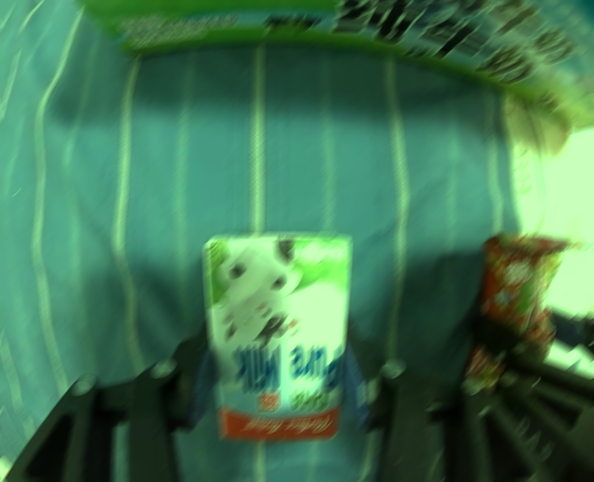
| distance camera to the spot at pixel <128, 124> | 10.3cm |
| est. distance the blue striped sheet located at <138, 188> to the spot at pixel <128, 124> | 3.2cm |
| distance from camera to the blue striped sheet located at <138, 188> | 10.5cm |
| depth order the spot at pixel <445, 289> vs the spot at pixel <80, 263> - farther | The spot at pixel <445, 289> |
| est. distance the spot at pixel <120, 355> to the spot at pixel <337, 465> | 13.8cm |
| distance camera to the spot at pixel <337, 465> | 12.5cm |
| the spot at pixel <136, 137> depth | 10.3cm |
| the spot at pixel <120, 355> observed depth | 11.2cm |
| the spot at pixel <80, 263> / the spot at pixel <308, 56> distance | 14.6cm |
